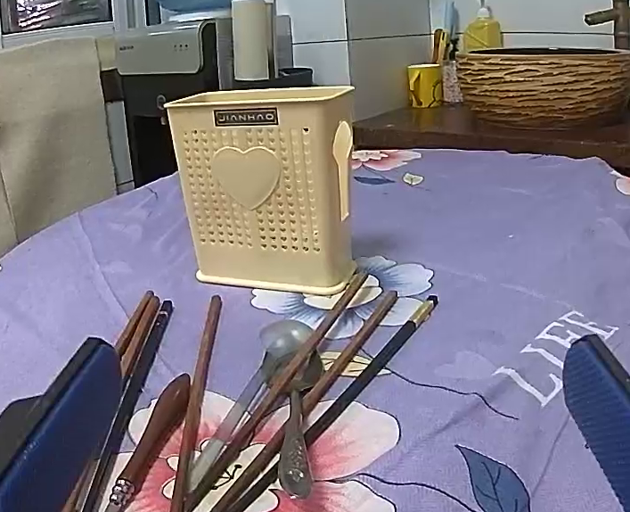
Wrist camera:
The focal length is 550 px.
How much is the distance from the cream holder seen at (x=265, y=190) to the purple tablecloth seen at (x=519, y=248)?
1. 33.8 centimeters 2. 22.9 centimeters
2
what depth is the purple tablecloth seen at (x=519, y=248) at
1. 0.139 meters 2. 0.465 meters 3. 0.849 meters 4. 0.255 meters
2
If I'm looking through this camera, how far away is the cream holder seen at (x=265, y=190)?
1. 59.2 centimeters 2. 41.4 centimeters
2
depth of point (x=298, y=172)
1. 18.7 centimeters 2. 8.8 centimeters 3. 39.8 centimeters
3
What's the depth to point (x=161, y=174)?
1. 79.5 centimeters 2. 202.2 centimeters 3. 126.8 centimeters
3
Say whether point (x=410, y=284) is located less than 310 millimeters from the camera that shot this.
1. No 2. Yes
1
